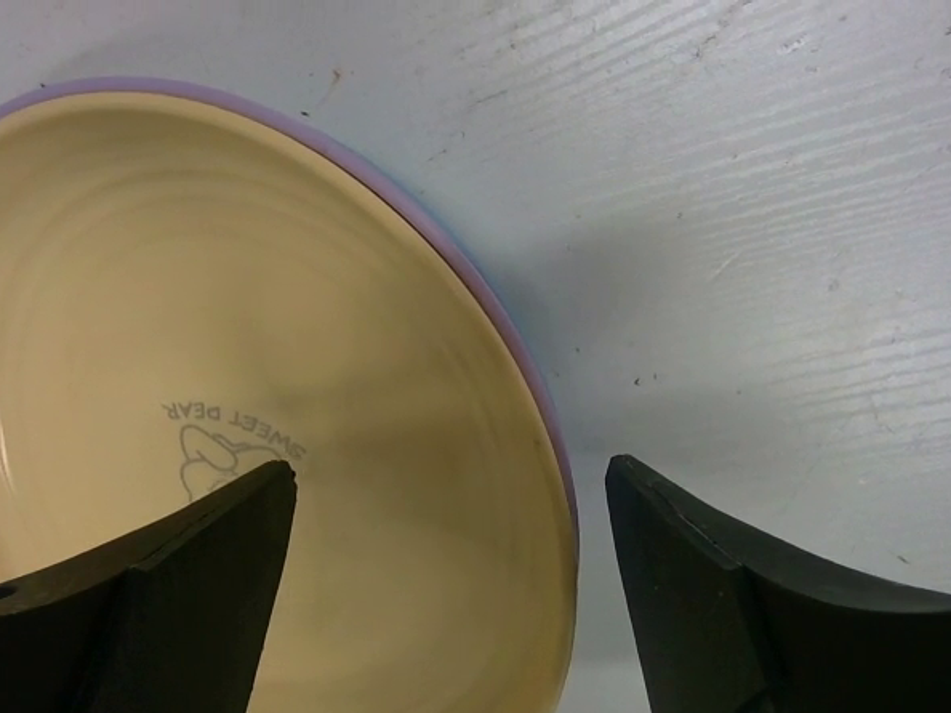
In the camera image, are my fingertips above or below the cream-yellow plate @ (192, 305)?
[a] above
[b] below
[b] below

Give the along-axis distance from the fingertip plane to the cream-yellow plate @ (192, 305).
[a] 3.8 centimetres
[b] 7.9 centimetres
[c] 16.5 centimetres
[a] 3.8 centimetres

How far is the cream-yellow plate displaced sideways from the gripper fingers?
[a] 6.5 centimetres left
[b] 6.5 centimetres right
[a] 6.5 centimetres left

